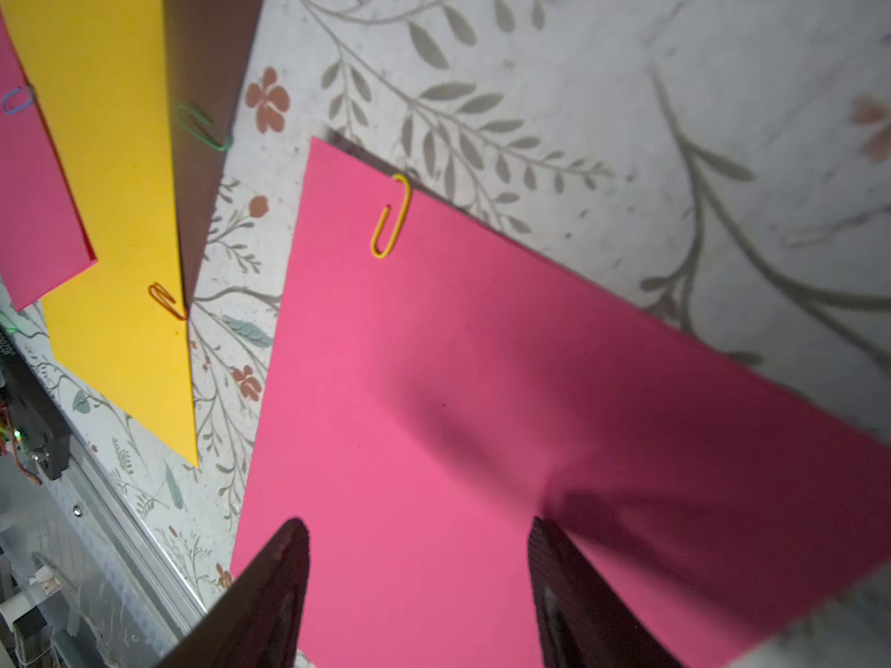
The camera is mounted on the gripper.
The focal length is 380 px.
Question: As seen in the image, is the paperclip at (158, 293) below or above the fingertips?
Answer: above

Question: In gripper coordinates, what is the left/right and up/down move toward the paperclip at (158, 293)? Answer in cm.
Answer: 11.5 cm left, 2.8 cm up

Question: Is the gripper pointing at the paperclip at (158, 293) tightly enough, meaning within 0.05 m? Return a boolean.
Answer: false

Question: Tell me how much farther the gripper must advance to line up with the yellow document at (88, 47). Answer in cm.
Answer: 10.7 cm

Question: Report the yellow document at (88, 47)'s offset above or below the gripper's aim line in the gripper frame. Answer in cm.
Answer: 11.3 cm up

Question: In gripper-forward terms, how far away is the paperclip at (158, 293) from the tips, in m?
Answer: 0.087 m

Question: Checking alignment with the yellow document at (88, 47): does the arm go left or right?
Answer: left

